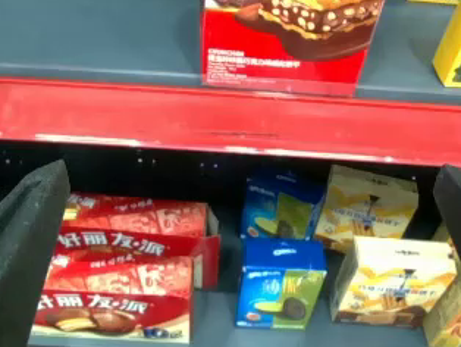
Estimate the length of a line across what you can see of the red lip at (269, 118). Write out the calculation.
Real size ≈ 3.7 cm
Edges: (268, 154), (271, 96)
Size in pixels = √((271 - 268)² + (154 - 96)²) = 58 px
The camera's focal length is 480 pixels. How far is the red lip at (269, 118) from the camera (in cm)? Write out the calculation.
Depth = focal length · real size / size in pixels = 480 · 3.7 / 58 = 30.6 cm
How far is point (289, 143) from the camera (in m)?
0.309
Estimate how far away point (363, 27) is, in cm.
26.7
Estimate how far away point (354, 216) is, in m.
0.635
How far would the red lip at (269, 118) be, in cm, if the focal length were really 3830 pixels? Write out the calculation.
Depth = focal length · real size / size in pixels = 3830 · 3.7 / 58 = 244.3 cm
